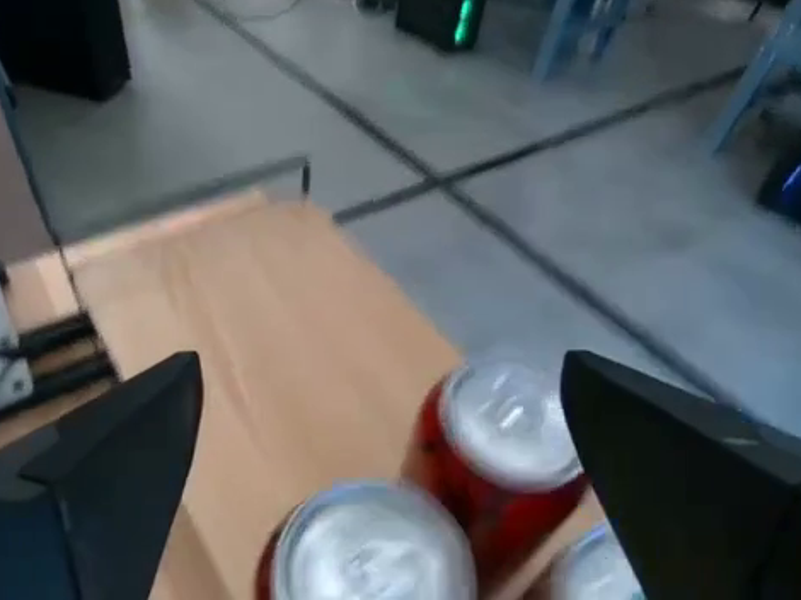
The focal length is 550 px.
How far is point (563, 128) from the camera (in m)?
2.58
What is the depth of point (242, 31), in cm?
312.8
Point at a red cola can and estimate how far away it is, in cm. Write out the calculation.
Location: (493, 457)
Opposite edges: (446, 378), (548, 534)
Apparent size = √((548 − 446)² + (534 − 378)²) = 186 px
Actual size ≈ 6.2 cm
Distance from the camera = focal length × actual size / apparent size = 550 × 6.2 / 186 = 18.3 cm
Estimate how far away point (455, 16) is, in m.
2.93
